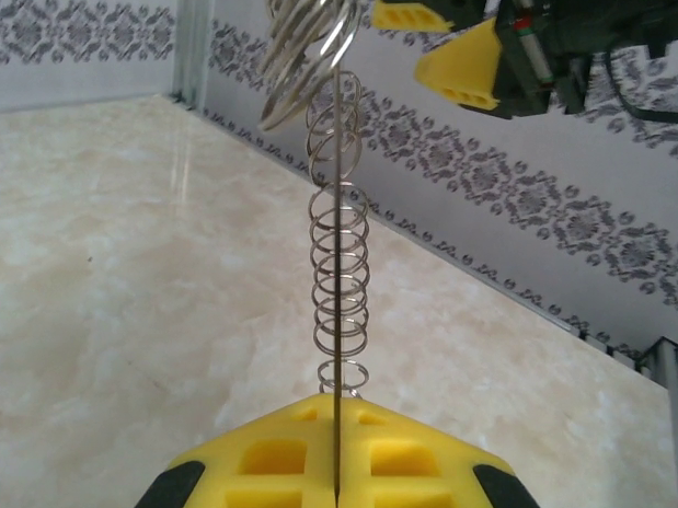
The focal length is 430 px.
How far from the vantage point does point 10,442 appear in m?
0.213

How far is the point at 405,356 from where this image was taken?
34.2 centimetres

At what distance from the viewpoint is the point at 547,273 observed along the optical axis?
1.682ft

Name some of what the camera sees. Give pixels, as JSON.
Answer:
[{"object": "ring wire", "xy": [341, 289]}]

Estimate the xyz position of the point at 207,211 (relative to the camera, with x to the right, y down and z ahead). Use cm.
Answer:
(-12.9, -4.1, 42.3)

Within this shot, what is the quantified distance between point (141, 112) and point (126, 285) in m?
0.333

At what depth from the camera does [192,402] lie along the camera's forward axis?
25.8 cm

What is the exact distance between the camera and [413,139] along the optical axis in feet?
1.777

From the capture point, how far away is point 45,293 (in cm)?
29.1

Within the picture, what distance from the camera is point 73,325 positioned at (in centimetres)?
27.8

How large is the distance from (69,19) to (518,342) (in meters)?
0.619

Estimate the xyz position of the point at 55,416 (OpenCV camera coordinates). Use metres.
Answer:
(-0.154, 0.088, 0.229)

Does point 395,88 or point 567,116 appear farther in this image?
point 395,88

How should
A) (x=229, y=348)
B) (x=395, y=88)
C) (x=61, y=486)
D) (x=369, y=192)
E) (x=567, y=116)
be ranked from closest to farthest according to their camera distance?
(x=61, y=486), (x=229, y=348), (x=567, y=116), (x=395, y=88), (x=369, y=192)

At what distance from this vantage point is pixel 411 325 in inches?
14.65

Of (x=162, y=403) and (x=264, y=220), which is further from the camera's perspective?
(x=264, y=220)

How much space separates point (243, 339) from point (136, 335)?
0.071m

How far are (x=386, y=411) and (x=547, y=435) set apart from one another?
0.965ft
